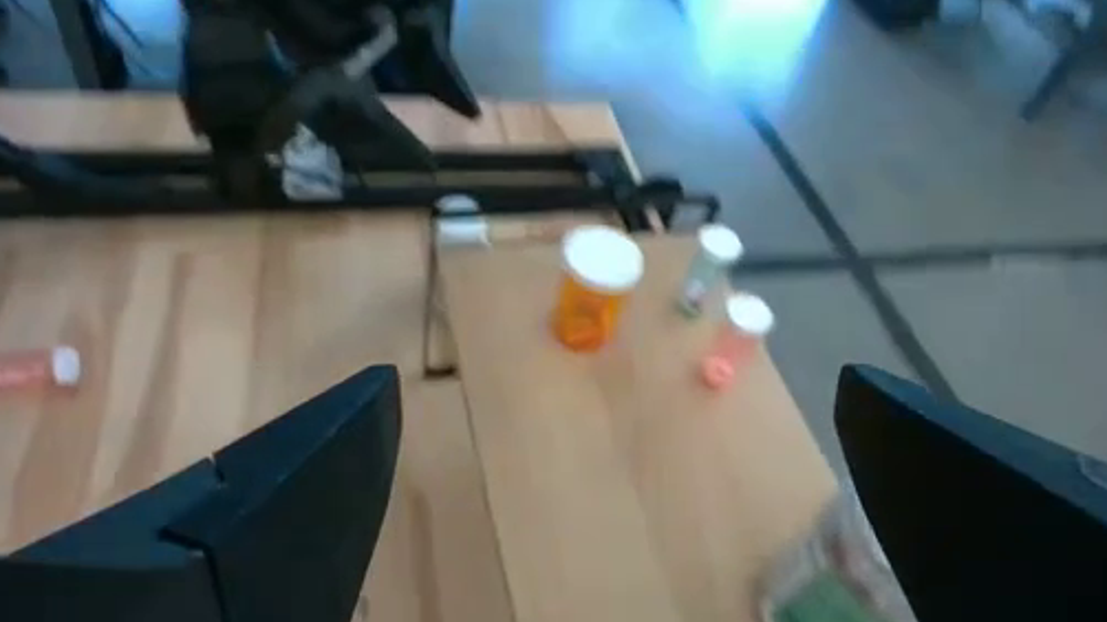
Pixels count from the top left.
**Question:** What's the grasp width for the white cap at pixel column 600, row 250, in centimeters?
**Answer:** 4.4 cm

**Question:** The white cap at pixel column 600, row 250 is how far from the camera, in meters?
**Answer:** 0.403 m

